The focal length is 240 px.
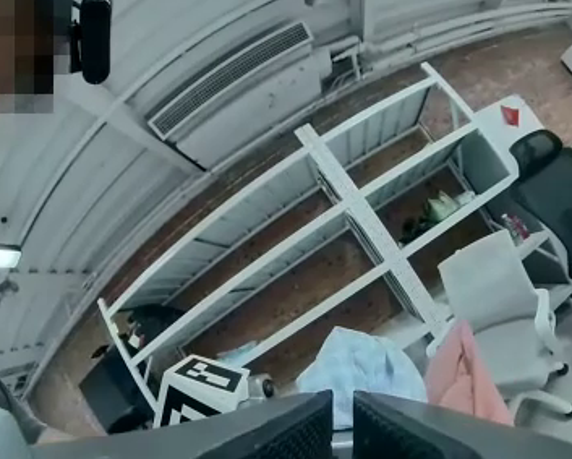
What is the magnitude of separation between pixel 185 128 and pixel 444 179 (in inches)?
84.04

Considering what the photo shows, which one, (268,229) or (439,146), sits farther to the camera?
(268,229)

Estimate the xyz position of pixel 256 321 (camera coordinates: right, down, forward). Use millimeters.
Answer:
(-278, 800, 2080)

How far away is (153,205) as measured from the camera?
271.1cm

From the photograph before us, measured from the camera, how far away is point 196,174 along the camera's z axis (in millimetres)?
2420

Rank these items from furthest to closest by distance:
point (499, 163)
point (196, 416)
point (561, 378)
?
point (499, 163)
point (561, 378)
point (196, 416)

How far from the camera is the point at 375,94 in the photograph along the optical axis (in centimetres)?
222.3

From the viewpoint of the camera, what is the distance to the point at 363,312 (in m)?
1.85

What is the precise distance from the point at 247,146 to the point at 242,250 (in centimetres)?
91.9

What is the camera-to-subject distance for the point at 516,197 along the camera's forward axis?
91.3 centimetres

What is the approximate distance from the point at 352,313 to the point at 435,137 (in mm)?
1784

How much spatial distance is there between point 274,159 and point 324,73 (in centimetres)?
87.2

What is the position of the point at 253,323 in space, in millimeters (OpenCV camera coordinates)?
(-309, 817, 2085)

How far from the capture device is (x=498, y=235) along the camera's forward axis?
88.8 cm

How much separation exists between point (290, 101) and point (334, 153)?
0.73 metres

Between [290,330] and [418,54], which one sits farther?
[418,54]

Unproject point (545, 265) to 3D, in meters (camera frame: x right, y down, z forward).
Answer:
(1.824, 0.170, 1.124)

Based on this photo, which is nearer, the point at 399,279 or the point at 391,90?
the point at 399,279

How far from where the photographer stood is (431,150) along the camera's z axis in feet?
4.38

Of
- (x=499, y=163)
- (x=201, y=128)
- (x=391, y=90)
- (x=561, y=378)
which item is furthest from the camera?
(x=391, y=90)

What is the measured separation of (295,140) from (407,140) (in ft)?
3.36

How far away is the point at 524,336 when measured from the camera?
66.9cm

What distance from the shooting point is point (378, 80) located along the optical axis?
2249 mm
